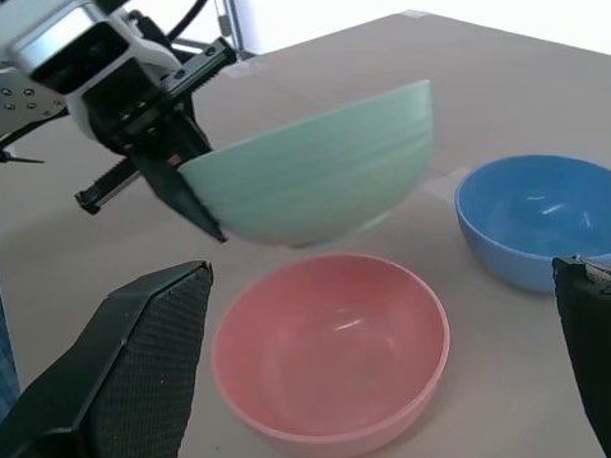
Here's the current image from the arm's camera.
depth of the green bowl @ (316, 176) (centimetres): 23.1
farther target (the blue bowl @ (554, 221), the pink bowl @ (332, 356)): blue bowl
